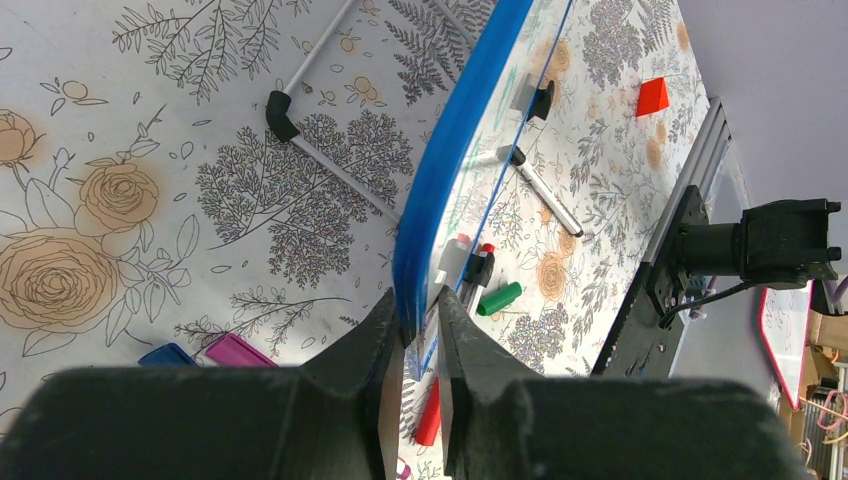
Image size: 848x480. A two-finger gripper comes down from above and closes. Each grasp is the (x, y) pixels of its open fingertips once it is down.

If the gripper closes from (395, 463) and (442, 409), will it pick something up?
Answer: No

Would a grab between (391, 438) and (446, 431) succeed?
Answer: Yes

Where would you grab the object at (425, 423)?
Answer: [[396, 425], [444, 433]]

